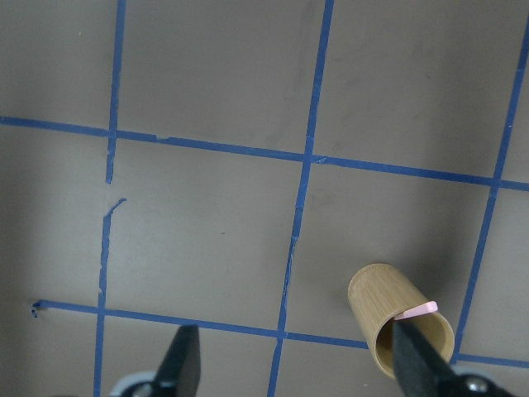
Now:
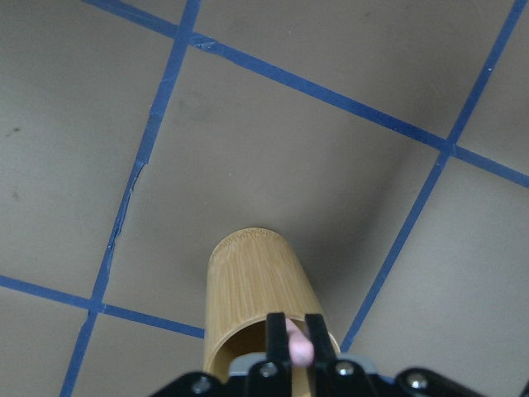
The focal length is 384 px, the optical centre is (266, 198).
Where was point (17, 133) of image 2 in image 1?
[224, 235]
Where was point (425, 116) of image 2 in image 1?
[472, 166]
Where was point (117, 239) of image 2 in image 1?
[288, 287]
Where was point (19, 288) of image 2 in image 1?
[233, 329]
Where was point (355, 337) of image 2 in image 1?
[464, 330]
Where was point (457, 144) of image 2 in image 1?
[501, 179]
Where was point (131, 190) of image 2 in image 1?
[292, 255]
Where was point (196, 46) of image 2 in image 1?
[315, 162]
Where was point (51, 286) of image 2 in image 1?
[252, 325]
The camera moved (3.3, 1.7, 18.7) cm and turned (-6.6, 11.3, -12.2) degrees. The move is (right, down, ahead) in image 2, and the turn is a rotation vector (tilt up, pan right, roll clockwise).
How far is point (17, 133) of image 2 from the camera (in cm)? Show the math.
In image 1: (224, 235)
Lens distortion: small
Corrected for the turn = (224, 235) rotated by (6.6, -11.3, 12.2) degrees = (143, 173)
Shift in x = 143 - 17 = 126 px
Pixels from centre = 143 - 266 = -123 px
Depth = (focal length * move right - pixels from centre * move ahead) / shift = (384 * 3.3 - (-123) * 18.7) / 126 = (1267.2 - (-2300.1)) / 126 = 3567.3 / 126 = 28.3 cm
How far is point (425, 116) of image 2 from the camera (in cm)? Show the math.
In image 1: (472, 166)
Lens distortion: small
Corrected for the turn = (472, 166) rotated by (6.6, -11.3, 12.2) degrees = (391, 159)
Shift in y = 159 - 116 = 43 px
Pixels from centre = 159 - 198 = -39 px
Depth = (focal length * move down - pixels from centre * move ahead) / shift = (384 * 1.7 - (-39) * 18.7) / 43 = (652.8 - (-729.3)) / 43 = 1382.1 / 43 = 32.1 cm
